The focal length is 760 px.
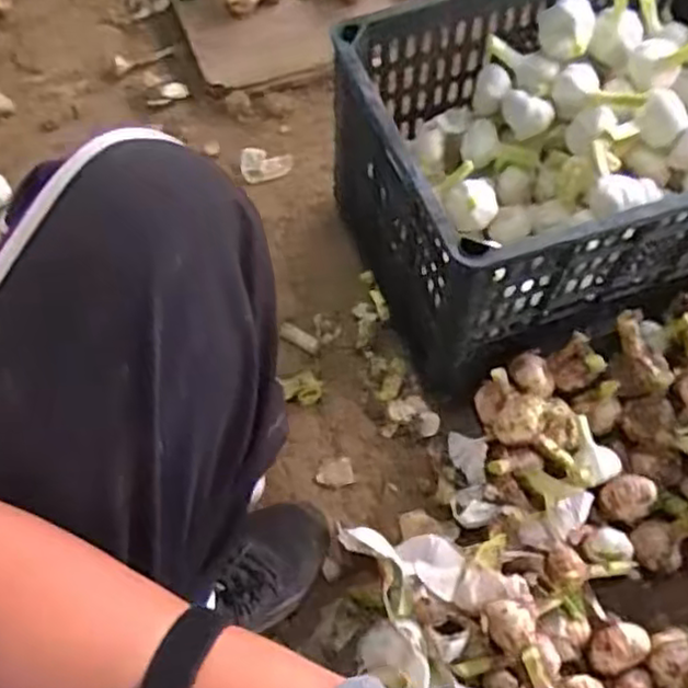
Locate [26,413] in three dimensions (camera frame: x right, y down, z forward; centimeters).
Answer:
(-16.2, 3.7, 38.6)

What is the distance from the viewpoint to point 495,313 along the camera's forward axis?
719mm

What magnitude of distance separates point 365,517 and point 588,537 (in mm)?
218

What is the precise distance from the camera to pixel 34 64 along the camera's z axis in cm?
110.2

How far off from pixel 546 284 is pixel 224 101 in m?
0.533

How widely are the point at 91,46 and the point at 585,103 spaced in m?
0.699

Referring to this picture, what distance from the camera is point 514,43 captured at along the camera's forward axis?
2.708 feet

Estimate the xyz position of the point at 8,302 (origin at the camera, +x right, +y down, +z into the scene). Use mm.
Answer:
(-165, -19, 379)

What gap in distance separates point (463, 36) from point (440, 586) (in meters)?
0.538

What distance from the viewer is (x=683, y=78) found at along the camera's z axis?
2.638 feet

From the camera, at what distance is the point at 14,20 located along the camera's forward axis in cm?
113.8

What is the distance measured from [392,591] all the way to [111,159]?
18.06 inches

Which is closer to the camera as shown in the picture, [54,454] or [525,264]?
[54,454]

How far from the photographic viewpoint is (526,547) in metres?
0.680

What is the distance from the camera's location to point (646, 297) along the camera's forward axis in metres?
0.816

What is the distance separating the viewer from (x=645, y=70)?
80.0cm

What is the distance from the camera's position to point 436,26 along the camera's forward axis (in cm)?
77.4

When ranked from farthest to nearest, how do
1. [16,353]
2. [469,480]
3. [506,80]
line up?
1. [506,80]
2. [469,480]
3. [16,353]

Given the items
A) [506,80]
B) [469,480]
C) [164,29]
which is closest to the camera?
[469,480]

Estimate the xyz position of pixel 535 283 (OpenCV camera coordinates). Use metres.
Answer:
(0.172, -0.052, 0.691)

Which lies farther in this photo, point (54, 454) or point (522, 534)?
point (522, 534)

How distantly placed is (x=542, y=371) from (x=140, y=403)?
49.2cm
